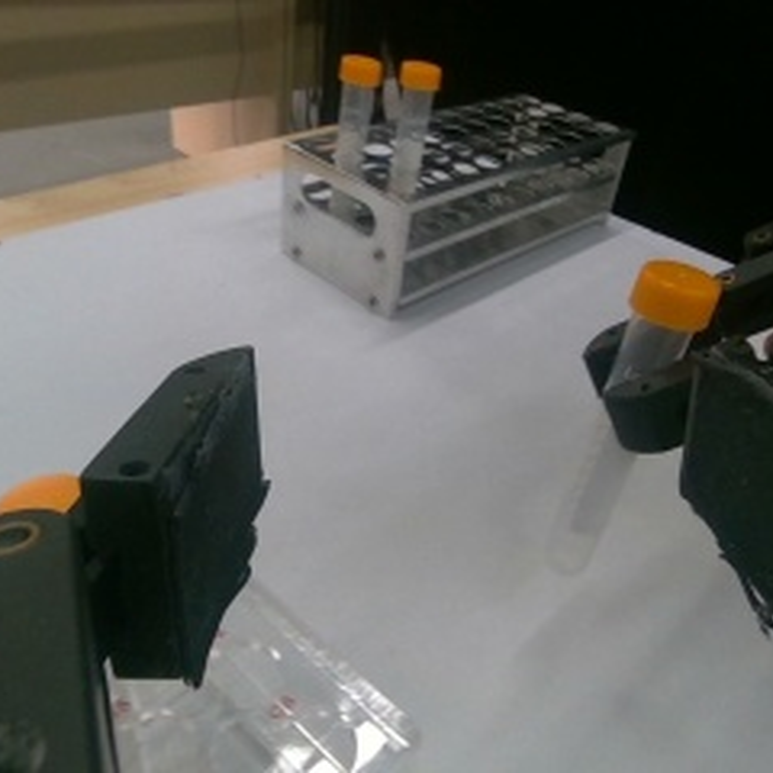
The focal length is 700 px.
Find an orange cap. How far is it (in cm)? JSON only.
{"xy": [674, 294], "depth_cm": 17.7}
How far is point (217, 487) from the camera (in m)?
0.085
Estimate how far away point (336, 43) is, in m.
1.490
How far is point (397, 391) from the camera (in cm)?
36.0
